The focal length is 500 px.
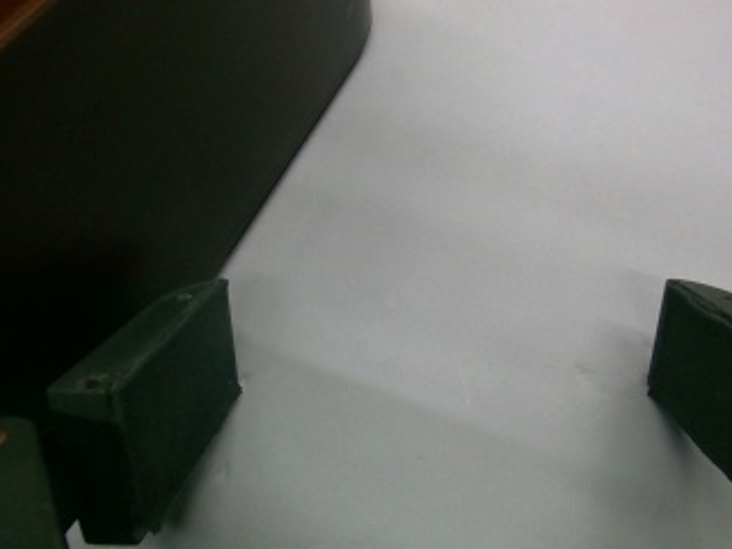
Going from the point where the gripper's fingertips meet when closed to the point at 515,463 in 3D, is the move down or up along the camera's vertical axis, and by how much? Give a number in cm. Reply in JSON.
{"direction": "down", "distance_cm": 4.0}

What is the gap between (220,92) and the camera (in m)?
0.133

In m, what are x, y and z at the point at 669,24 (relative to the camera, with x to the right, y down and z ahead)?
(0.120, -0.099, 0.187)

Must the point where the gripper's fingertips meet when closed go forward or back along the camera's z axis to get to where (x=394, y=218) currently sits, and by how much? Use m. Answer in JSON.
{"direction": "forward", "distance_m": 0.047}

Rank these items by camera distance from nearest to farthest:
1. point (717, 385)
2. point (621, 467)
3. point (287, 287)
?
point (717, 385) < point (621, 467) < point (287, 287)

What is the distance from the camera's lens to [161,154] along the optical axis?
0.397 feet

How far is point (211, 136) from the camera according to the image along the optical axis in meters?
0.135

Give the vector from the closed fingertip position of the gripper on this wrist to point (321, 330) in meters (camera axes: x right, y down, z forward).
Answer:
(-0.030, 0.010, 0.032)

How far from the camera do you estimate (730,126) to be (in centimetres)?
16.1

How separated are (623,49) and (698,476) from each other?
0.154 metres

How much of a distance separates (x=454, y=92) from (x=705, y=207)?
94 millimetres

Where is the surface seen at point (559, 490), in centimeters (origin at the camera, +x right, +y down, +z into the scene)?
(4.7, 5.2, 11.6)

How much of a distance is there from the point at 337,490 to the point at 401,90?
0.139 meters

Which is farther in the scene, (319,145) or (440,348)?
(319,145)

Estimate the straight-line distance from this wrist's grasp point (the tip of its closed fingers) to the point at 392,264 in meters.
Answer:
0.042

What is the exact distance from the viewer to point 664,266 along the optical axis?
0.140 metres

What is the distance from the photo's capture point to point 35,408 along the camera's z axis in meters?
0.100

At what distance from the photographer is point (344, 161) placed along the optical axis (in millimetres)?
172

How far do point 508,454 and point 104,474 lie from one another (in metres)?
0.091

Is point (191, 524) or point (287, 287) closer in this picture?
point (191, 524)

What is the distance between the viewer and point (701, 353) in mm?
83

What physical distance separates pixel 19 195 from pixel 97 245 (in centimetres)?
2.0

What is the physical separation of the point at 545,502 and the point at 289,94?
138mm

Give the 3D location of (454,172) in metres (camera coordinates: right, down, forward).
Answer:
(0.030, -0.034, 0.165)

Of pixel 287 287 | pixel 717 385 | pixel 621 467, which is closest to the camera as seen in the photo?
pixel 717 385

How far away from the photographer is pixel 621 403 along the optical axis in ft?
0.406

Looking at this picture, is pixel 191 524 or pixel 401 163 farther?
pixel 401 163
